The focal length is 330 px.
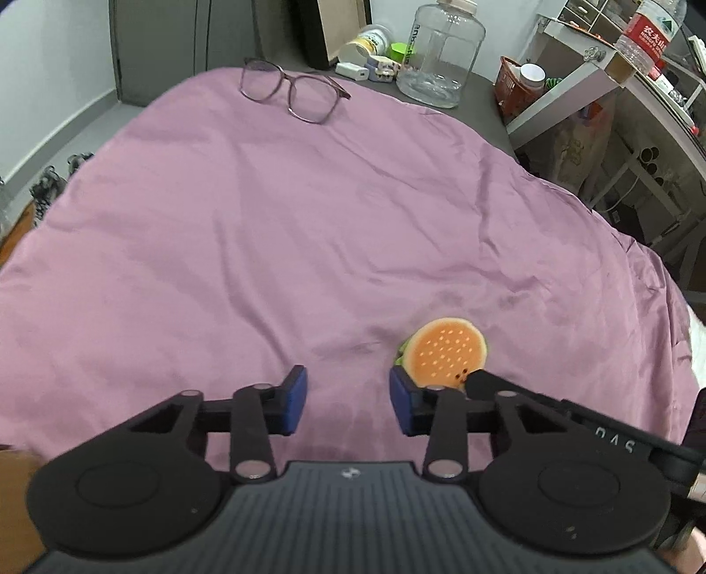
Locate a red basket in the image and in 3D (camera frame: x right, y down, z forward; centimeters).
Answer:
[514,86], at (31.4, -39.6, 47.8)

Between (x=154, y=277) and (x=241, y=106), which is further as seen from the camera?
(x=241, y=106)

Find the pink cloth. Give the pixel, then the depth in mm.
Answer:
(264, 220), 238 mm

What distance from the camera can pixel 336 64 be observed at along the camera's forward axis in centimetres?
49.7

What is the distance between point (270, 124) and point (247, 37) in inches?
30.95

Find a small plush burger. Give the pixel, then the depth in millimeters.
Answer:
[446, 350], 200 millimeters

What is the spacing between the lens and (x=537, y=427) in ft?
0.258

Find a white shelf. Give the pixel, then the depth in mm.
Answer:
[573,88], 323 mm

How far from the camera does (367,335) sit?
0.708 ft

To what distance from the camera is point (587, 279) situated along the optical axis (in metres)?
0.294

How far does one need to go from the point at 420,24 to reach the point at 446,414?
1.874 ft

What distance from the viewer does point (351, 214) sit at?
260mm

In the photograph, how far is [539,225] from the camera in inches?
12.31

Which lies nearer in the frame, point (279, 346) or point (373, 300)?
point (279, 346)

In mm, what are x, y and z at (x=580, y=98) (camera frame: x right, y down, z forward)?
(341, -290, 330)

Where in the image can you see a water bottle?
(649, 31)

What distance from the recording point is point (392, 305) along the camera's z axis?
23.0 cm

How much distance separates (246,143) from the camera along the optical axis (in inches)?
10.60

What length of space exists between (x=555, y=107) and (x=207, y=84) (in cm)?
51.4

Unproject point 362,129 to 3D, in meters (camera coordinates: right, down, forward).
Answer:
(0.013, -0.176, 0.320)

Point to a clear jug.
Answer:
(441, 53)

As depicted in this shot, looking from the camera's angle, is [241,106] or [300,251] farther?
[241,106]

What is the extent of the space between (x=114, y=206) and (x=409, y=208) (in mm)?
255
